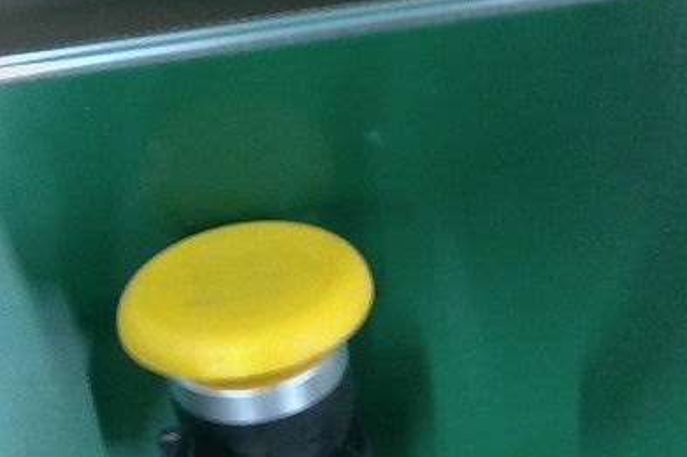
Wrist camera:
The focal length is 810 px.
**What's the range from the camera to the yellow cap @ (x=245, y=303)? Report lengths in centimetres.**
12.7 cm

